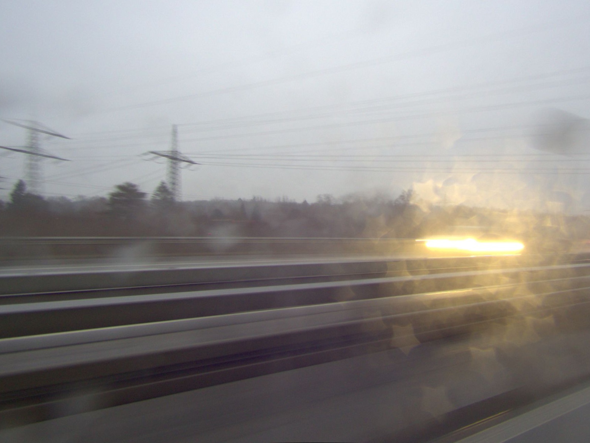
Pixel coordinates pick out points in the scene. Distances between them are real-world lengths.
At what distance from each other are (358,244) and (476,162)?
734 inches

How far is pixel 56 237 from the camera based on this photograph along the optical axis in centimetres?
1463

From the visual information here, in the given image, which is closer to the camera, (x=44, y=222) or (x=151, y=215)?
(x=44, y=222)

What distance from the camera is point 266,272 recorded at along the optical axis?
4.31 metres

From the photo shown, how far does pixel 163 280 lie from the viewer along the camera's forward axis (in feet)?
12.3

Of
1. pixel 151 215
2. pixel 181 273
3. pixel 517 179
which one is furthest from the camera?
pixel 151 215

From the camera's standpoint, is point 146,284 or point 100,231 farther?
point 100,231

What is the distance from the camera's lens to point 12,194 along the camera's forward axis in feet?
93.8

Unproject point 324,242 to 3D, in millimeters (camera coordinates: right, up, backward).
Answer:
(1895, -1295, -23222)

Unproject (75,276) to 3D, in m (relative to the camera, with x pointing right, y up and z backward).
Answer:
(-2.00, -0.48, -3.43)

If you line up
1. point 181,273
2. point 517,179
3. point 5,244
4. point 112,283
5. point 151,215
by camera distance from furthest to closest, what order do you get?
point 151,215 > point 5,244 > point 517,179 > point 181,273 > point 112,283

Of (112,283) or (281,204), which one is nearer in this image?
(112,283)

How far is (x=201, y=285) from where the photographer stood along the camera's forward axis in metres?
4.26

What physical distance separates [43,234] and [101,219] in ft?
8.03

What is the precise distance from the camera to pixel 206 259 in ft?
13.0

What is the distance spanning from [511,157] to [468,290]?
2.25 meters

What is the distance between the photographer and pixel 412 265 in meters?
5.45

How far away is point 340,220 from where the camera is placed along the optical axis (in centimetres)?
2542

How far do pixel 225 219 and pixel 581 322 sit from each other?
57.4 feet

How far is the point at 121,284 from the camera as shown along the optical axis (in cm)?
360

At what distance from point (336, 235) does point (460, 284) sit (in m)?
16.6

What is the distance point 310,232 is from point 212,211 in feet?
20.6

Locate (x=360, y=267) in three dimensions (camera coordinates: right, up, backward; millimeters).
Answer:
(900, -609, -4949)
